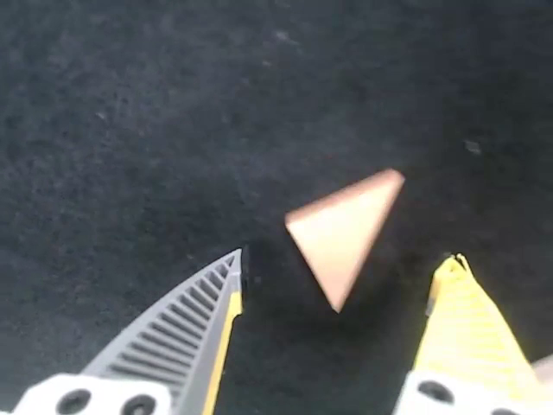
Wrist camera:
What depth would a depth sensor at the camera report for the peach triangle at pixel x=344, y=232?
Around 12.1 centimeters
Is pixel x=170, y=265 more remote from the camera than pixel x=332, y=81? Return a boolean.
True
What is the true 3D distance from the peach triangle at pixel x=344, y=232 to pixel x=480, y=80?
Around 5.6 centimeters
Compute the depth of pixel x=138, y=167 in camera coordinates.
Around 11.6 centimeters
